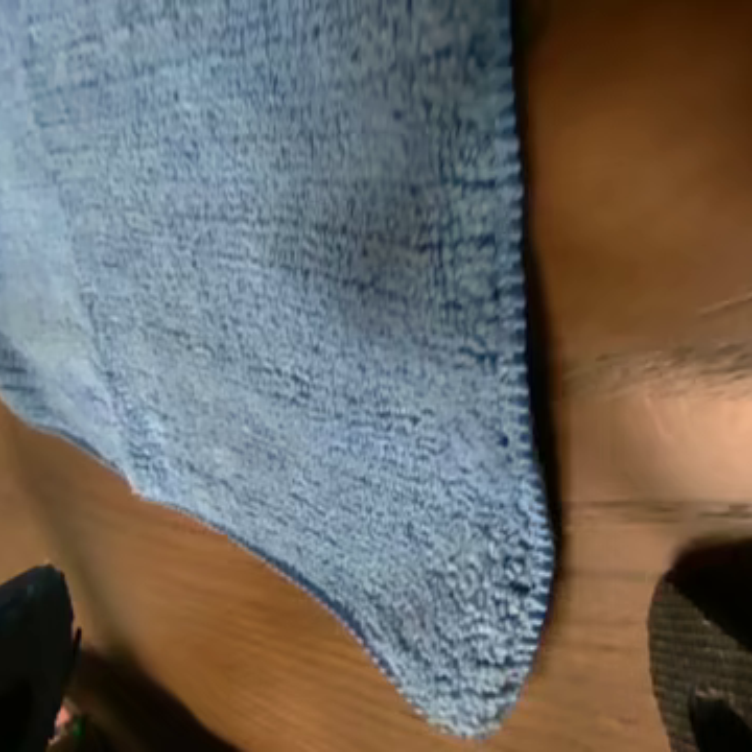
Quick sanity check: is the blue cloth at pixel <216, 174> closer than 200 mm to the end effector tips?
Yes
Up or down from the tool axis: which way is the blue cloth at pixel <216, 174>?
Up
